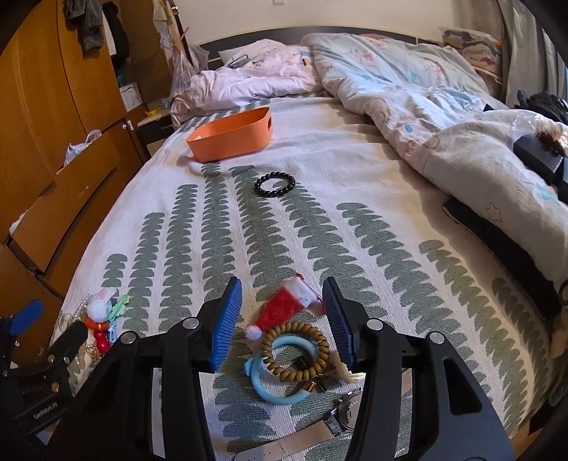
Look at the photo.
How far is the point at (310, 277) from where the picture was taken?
About 8.3 in

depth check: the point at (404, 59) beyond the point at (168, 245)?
Yes

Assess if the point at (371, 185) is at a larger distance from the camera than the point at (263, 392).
Yes

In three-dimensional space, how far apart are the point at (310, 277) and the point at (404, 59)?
About 50.6 in

